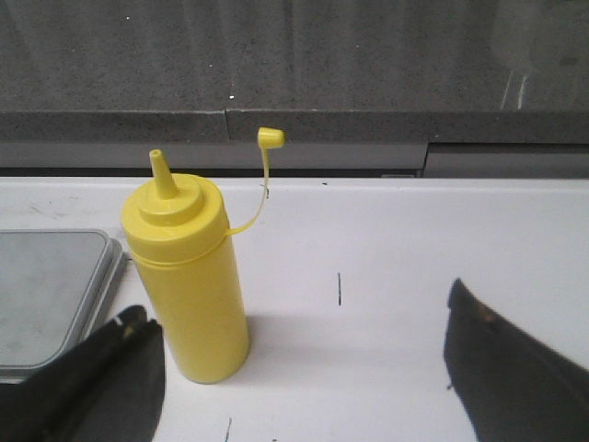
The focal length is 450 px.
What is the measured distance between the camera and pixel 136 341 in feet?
0.33

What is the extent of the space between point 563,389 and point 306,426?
291 millimetres

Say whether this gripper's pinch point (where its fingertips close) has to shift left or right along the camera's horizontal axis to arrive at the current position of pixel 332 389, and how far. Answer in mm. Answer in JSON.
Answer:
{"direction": "right", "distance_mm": 29}

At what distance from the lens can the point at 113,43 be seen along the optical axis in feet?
2.08

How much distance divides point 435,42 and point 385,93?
0.16m

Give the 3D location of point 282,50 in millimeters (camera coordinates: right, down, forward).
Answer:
(-12, -212, 603)

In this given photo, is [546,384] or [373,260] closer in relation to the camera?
[546,384]

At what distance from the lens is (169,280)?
10.59 inches

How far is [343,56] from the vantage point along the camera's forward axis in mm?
583

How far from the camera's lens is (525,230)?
469 millimetres

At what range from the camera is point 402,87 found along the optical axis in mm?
515

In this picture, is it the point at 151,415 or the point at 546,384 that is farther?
the point at 151,415

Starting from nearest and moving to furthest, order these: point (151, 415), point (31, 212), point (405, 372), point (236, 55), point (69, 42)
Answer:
point (151, 415), point (405, 372), point (31, 212), point (236, 55), point (69, 42)

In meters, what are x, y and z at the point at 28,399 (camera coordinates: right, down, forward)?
(-0.042, 0.030, 0.073)

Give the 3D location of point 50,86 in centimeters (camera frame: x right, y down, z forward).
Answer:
(-28.6, -14.7, 54.1)

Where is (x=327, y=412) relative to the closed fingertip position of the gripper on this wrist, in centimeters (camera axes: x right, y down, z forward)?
(2.3, 11.8, 22.1)

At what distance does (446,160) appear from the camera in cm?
53.4

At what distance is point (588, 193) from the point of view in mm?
506

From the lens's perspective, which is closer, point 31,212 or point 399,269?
point 399,269

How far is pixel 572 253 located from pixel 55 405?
1.595 ft

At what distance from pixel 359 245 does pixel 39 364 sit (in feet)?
0.97

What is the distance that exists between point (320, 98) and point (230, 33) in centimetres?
23.1

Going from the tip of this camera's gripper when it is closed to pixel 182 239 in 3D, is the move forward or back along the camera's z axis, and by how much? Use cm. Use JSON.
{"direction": "forward", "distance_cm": 13.4}

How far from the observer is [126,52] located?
0.61m

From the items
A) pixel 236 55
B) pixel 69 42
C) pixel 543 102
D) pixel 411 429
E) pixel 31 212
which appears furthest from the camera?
pixel 69 42

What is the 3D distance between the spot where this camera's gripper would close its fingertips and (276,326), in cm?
28.6

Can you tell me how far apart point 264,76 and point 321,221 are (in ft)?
0.63
